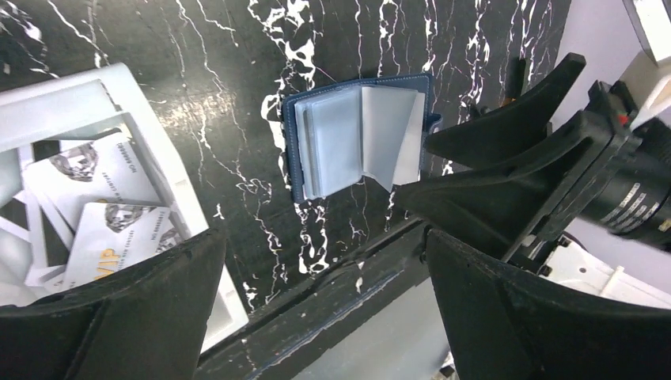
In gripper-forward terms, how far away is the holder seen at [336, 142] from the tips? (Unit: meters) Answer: approximately 0.159 meters
